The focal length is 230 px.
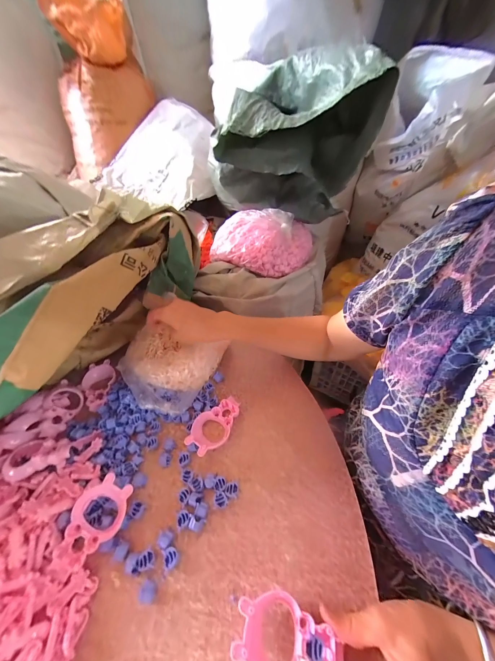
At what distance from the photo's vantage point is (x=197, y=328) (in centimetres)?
37.1

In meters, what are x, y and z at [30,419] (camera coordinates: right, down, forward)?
(-0.359, 0.147, 0.384)

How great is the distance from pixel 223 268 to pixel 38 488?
558mm

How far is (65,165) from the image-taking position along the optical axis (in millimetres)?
1332

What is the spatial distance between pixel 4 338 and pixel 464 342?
445 millimetres

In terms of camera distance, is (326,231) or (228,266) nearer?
(228,266)

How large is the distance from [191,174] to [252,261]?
514 mm

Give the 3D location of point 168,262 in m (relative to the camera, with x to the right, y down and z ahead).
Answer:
(-0.162, -0.138, 0.474)

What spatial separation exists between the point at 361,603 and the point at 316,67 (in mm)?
1097

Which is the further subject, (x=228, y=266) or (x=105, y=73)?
(x=105, y=73)

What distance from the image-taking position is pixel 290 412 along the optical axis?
0.401 m

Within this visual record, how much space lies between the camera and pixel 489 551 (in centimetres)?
19.0

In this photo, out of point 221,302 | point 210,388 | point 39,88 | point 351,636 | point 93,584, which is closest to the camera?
point 351,636

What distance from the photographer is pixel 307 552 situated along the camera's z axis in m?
0.280

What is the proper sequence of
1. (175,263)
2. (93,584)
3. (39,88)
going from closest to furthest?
(93,584)
(175,263)
(39,88)

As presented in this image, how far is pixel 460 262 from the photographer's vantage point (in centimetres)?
17.5

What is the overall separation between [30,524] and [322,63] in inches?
44.40

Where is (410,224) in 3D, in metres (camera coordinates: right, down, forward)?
(0.592, -0.385, 0.846)

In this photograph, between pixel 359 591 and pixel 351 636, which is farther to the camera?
pixel 359 591

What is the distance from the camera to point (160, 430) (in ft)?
1.307

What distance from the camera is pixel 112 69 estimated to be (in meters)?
1.048

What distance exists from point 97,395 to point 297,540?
0.407 metres

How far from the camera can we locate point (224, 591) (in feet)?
0.866
